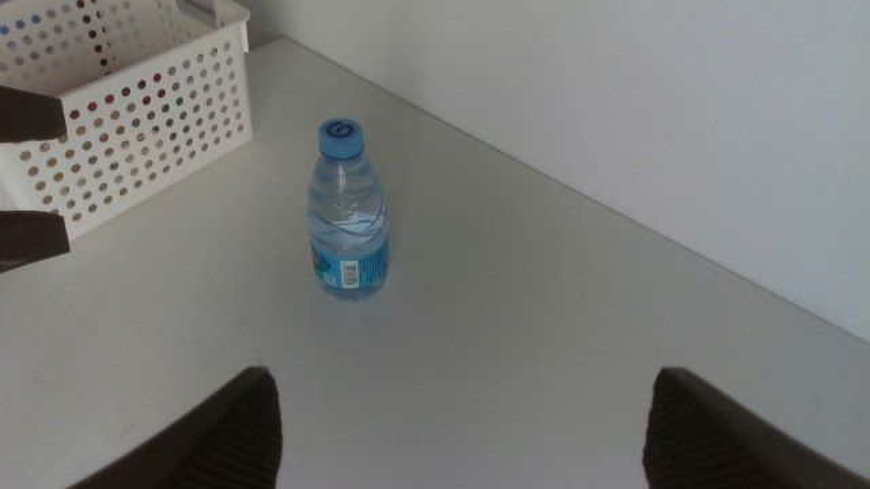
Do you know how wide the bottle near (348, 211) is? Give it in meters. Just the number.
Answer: 0.062
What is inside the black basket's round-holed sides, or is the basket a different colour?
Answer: The basket is white, not black.
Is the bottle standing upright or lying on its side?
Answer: Standing upright
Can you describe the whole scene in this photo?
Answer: A clear plastic bottle with a blue cap and a blue label stands on a plain light grey surface beside a pale wall. Part of a white basket with round holes is visible in the upper left corner. Dark gripper parts show at the left and bottom edges.
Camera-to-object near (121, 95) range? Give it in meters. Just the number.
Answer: 0.513
